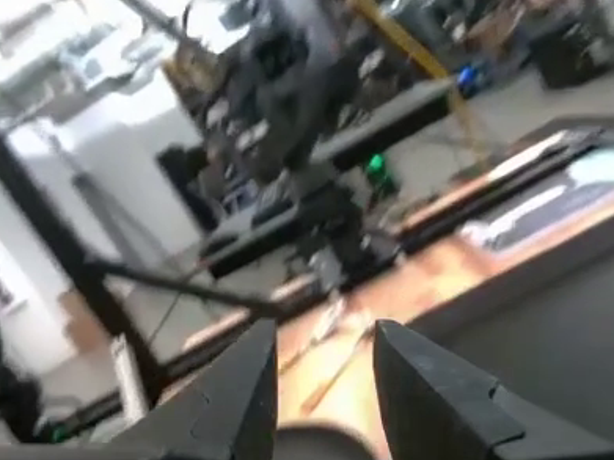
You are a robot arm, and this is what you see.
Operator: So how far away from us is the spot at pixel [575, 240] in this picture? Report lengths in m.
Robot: 0.511
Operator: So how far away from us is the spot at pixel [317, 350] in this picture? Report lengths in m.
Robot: 0.630
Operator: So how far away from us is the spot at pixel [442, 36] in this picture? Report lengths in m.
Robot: 5.235
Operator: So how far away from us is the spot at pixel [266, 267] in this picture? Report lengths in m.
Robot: 1.262
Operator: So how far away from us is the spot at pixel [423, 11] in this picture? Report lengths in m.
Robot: 5.177
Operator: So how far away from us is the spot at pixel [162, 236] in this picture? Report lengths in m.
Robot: 4.975
